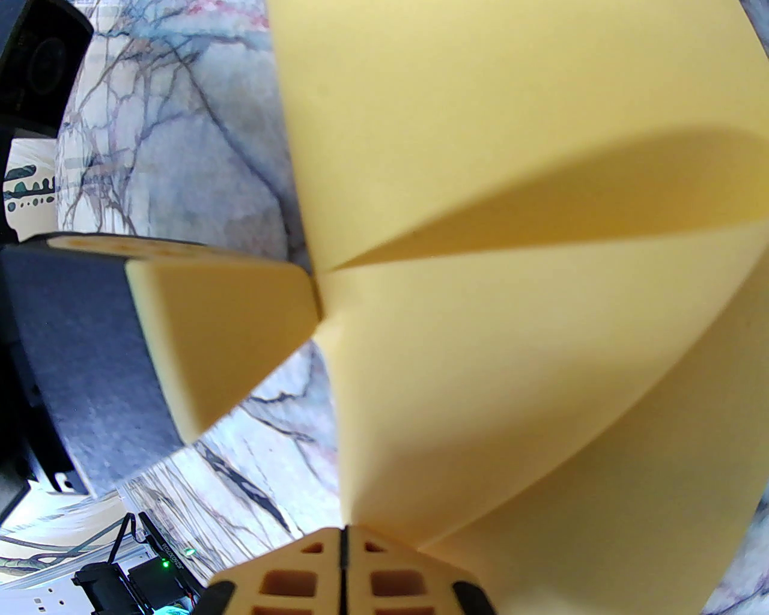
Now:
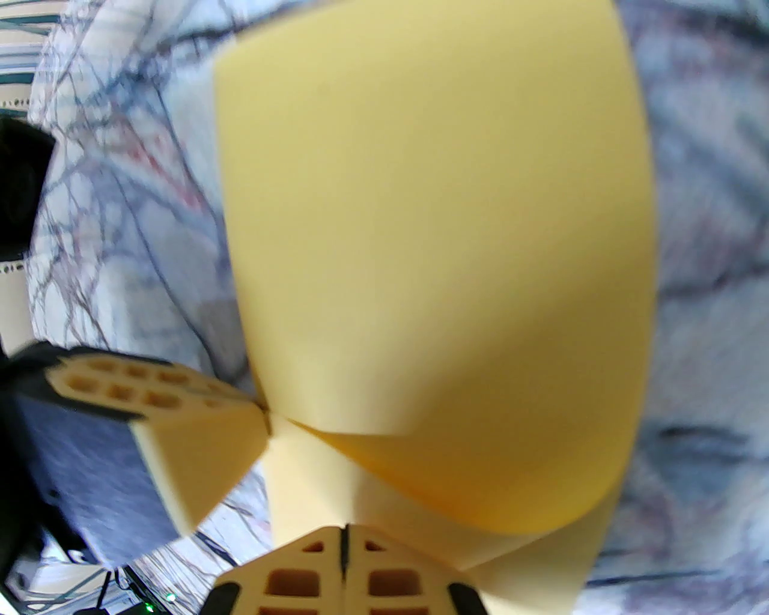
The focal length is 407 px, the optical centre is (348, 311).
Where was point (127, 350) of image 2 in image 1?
[160, 236]
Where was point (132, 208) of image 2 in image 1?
[187, 63]
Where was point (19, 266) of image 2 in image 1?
[49, 198]
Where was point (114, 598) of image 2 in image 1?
[129, 552]
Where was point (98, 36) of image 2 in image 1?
out of view
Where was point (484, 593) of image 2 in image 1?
on the gripper
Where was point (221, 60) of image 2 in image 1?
out of view
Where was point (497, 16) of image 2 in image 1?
out of view
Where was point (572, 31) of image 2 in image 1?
out of view
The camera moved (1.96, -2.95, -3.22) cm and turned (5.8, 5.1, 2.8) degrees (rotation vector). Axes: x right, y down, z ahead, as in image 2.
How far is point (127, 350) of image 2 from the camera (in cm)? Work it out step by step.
Match in image 1: (160, 236)
Lens distortion: too large to triangulate
Estimated depth ≈ 17.4 cm
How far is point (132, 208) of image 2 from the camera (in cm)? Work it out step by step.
Match in image 1: (187, 63)
Lens distortion: too large to triangulate
Estimated depth ≈ 14.7 cm
